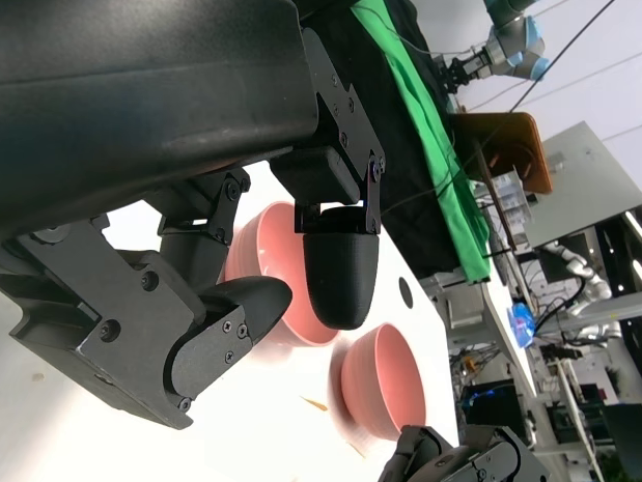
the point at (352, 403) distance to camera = 15.8 inches
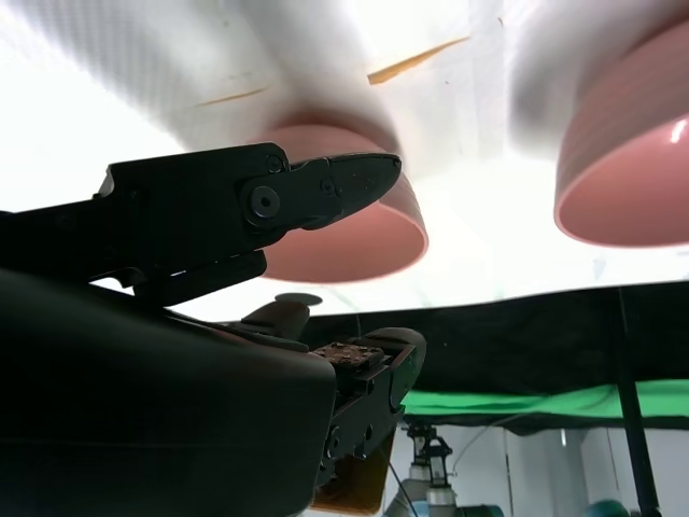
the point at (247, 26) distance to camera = 6.6 inches
